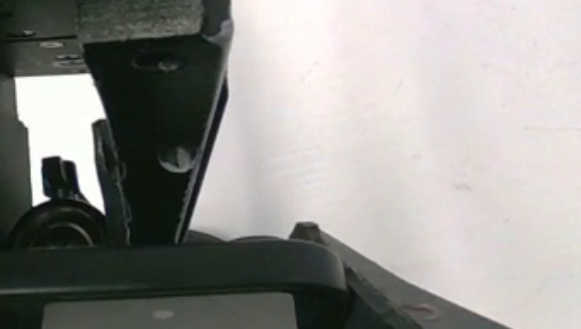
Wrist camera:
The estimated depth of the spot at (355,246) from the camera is 36 cm.
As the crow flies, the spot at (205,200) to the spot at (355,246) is 8 cm.
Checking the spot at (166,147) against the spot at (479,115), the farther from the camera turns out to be the spot at (479,115).
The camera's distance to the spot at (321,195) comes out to 37 cm.
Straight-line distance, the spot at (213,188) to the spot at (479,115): 13 cm.
